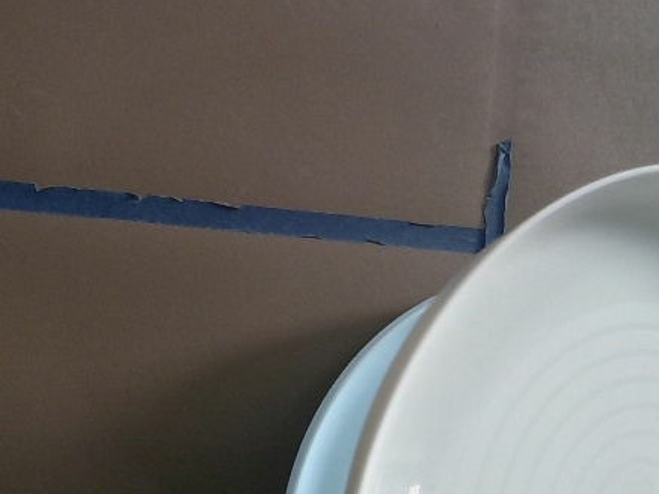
1. Checking: how far is the surface at column 17, row 289 from my camera right now in cm? Just the number.
22.8
2. What depth would a depth sensor at the camera report for the white plate @ column 591, row 405 in cm? Just the number. If it isn't there, say "can't see it".
18.9
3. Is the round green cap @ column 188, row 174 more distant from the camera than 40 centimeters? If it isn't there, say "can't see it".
can't see it
